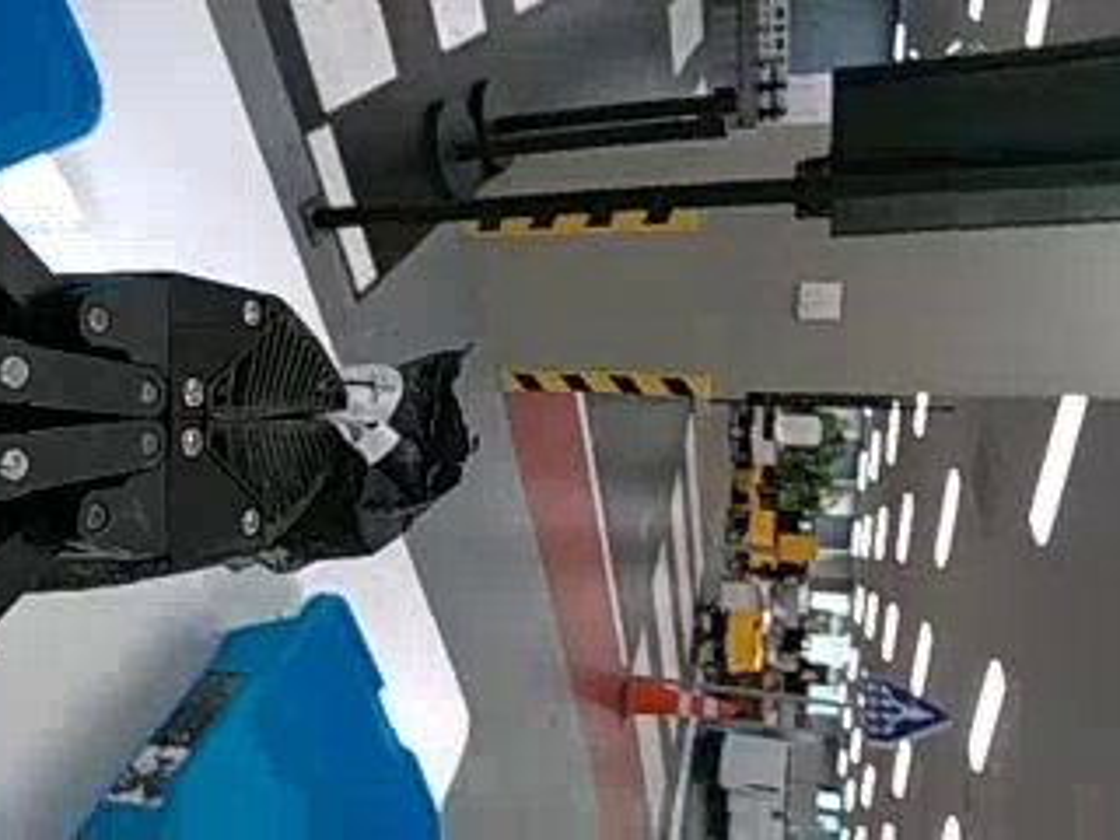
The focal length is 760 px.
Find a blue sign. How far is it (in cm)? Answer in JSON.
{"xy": [904, 715], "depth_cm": 433.9}
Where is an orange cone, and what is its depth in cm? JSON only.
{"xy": [656, 698], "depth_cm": 484.8}
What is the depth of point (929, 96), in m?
1.406
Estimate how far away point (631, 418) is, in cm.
497.6
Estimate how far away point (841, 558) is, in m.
10.296
